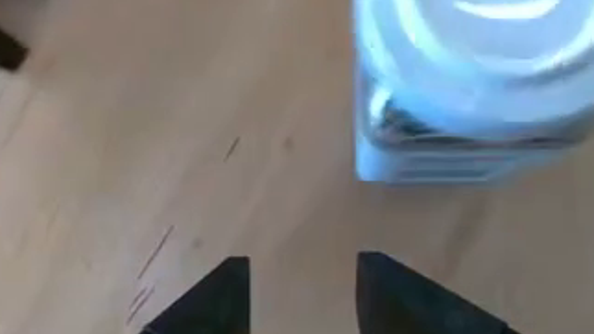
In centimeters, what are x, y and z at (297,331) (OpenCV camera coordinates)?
(0.0, 5.3, 19.4)

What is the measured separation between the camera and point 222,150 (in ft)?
0.66

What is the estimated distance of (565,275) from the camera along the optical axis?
0.621 feet

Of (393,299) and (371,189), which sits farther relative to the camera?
(371,189)

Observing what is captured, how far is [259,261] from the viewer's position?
19.7cm

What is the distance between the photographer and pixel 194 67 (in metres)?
0.21

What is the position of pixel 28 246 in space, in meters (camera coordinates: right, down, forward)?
(-0.096, 0.028, 0.204)

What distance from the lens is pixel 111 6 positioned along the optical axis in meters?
0.21

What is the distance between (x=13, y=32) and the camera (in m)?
0.21

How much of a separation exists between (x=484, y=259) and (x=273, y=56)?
0.10m

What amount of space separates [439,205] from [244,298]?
0.12m

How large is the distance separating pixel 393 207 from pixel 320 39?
61 millimetres

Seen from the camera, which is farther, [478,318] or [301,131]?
[301,131]

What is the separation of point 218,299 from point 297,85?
12.9 centimetres

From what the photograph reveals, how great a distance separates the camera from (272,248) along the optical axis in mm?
197

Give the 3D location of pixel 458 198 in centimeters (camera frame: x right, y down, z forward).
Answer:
(5.1, 1.0, 19.4)

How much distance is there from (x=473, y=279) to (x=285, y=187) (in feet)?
0.22

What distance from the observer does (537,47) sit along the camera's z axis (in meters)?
0.09

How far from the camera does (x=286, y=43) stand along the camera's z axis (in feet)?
0.67
